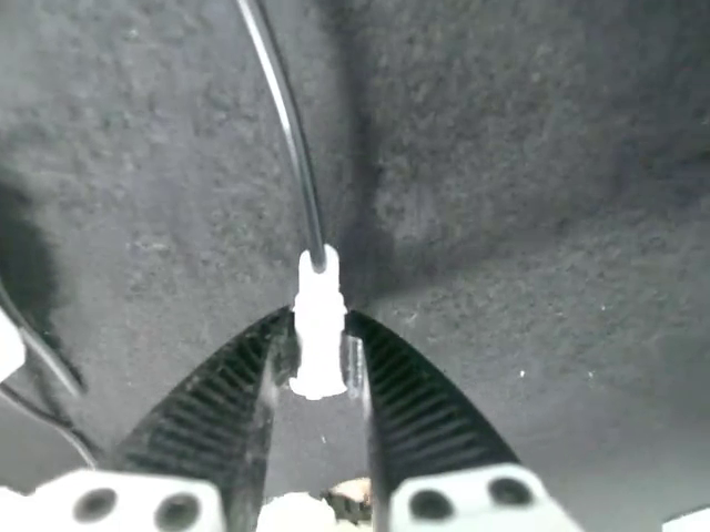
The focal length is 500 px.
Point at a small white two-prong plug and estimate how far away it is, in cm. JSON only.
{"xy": [320, 345], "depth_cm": 12.4}
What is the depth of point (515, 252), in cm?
11.2
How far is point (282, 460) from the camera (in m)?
0.217
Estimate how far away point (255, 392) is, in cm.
9.9
